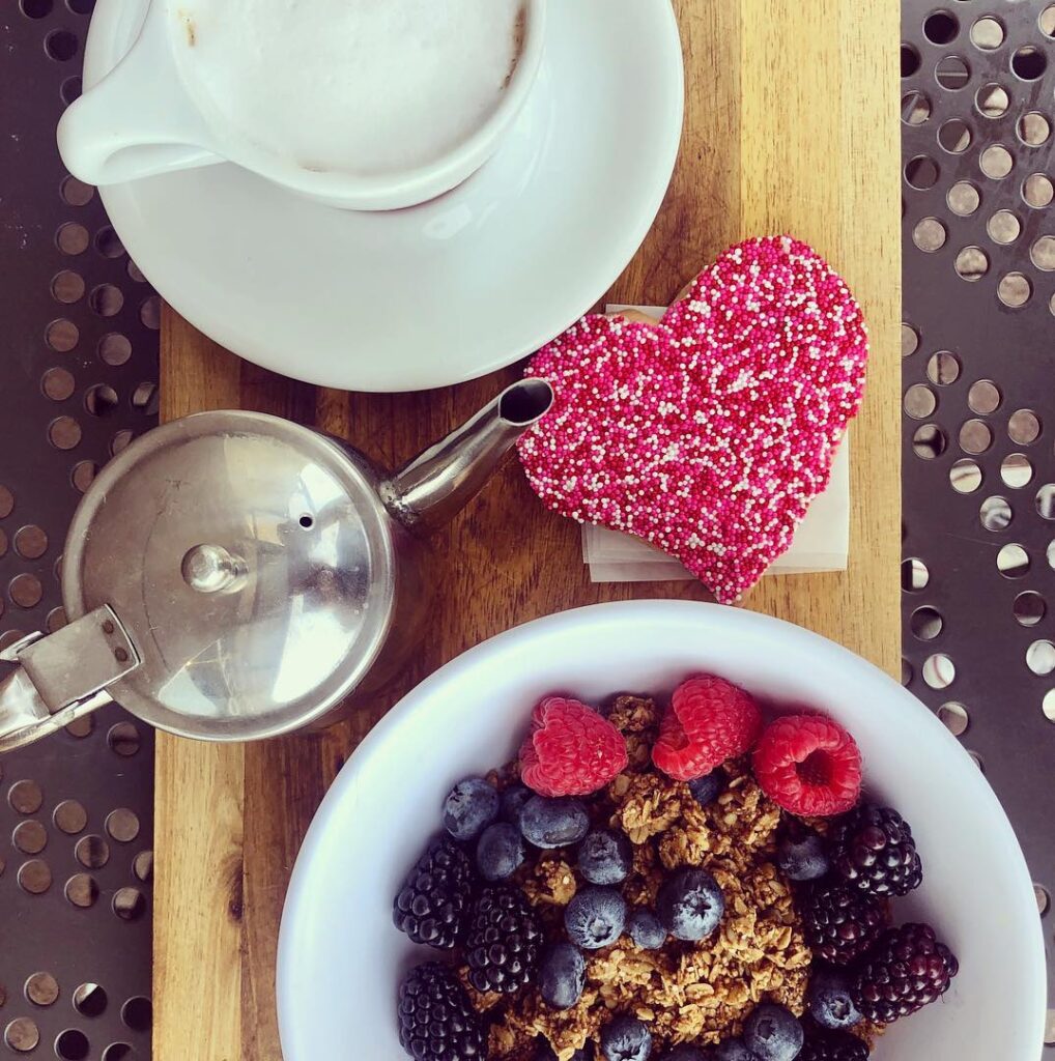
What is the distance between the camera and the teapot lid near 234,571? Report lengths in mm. 329mm
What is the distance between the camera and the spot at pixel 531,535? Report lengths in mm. 394mm
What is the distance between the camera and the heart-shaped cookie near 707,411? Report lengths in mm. 382mm
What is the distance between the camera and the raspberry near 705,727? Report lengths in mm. 346mm
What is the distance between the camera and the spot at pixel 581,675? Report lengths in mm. 361mm
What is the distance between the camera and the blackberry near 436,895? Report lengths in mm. 352mm
